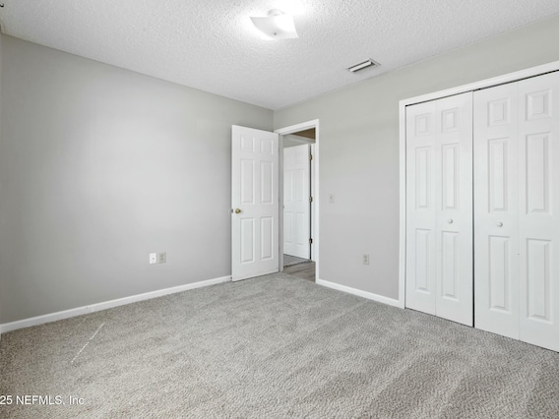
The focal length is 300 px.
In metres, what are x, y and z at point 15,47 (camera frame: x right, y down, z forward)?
(-2.20, -1.35, 2.57)

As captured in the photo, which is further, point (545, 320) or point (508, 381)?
point (545, 320)

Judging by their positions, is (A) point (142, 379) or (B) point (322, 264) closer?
(A) point (142, 379)

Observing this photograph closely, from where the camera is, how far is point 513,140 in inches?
88.8

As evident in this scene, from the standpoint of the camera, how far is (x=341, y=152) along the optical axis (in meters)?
3.56

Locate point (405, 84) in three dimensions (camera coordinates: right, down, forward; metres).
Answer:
(1.28, -1.26, 2.93)

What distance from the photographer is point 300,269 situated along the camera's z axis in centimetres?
470

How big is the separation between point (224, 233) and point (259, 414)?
2.63m

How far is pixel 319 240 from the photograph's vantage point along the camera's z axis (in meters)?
3.87

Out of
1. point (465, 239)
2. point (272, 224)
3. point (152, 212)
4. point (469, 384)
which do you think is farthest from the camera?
point (272, 224)

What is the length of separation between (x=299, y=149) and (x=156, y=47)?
3225 mm

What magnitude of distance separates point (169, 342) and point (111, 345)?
0.42 meters

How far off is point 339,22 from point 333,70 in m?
0.85

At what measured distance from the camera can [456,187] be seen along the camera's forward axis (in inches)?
102

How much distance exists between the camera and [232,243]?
3.92 metres

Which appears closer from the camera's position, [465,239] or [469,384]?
[469,384]

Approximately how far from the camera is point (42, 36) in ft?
8.35

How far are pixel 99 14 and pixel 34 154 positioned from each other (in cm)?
132

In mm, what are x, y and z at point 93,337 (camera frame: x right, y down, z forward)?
(-1464, 1017, 2412)

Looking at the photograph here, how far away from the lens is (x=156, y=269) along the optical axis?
339cm

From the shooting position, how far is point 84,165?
9.51 feet

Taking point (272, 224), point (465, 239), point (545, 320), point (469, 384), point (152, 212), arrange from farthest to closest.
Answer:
point (272, 224) > point (152, 212) > point (465, 239) > point (545, 320) > point (469, 384)

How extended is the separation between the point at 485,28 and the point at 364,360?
2670mm
